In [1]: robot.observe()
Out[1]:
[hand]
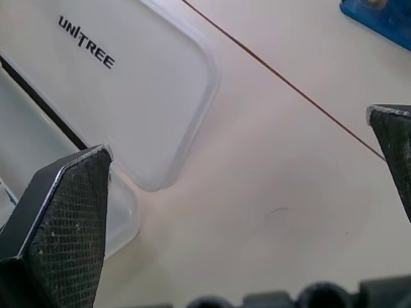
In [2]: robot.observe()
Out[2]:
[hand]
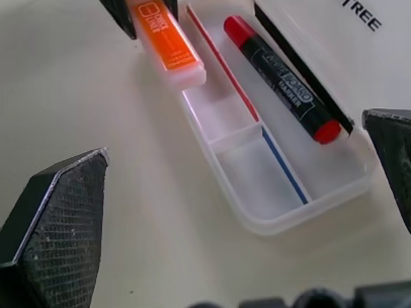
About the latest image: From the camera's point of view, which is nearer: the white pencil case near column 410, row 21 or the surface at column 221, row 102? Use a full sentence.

In the comparison between the white pencil case near column 410, row 21 and the surface at column 221, row 102, the closer to the camera is the white pencil case near column 410, row 21.

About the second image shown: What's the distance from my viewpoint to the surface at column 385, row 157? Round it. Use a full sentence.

The camera sees the surface at column 385, row 157 at a depth of 10 cm.

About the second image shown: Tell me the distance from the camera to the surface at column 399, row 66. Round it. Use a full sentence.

In camera coordinates, the surface at column 399, row 66 has a depth of 22 cm.

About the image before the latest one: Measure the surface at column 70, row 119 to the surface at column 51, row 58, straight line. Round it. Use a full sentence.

Measured in 3D, the distance from the surface at column 70, row 119 to the surface at column 51, row 58 is 4 cm.

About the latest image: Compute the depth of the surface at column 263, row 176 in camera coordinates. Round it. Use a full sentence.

From the lens, the surface at column 263, row 176 is about 24 cm away.

